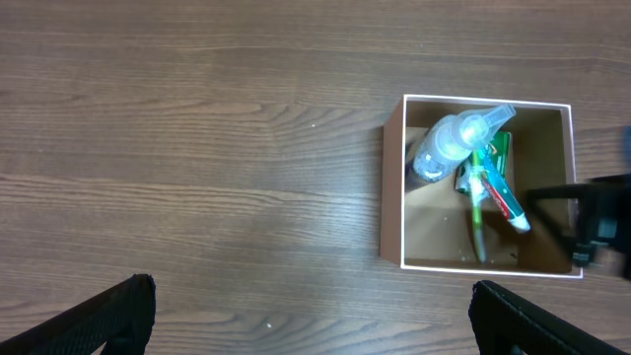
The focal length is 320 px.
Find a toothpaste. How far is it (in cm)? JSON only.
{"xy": [498, 188], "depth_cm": 39.2}
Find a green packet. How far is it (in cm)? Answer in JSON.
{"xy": [498, 147], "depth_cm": 41.8}
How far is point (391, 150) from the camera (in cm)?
39.4
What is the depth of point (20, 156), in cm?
44.1
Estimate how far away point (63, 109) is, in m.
0.452
